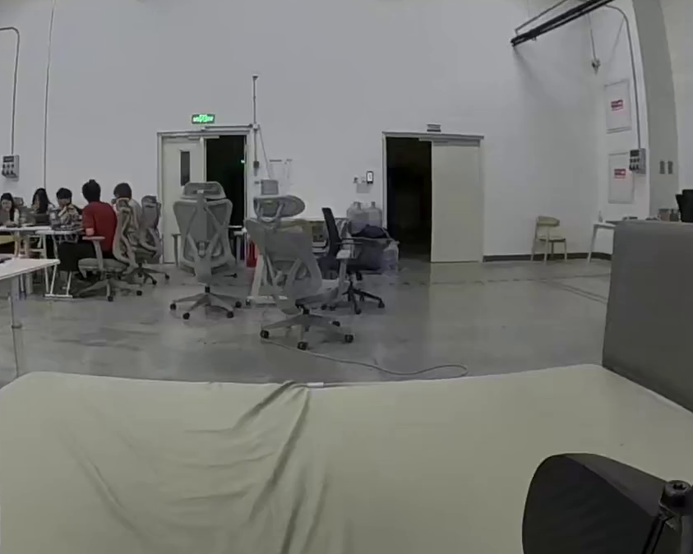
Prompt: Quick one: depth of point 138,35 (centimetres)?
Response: approx. 602.7 cm

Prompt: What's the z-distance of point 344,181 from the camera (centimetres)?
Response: approx. 699.4 cm

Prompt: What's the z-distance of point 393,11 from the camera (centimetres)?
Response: approx. 656.8 cm

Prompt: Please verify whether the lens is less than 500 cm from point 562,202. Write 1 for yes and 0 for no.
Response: 0

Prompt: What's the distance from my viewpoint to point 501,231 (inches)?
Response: approx. 295.3 in

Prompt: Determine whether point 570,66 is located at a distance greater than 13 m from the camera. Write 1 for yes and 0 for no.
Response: 0

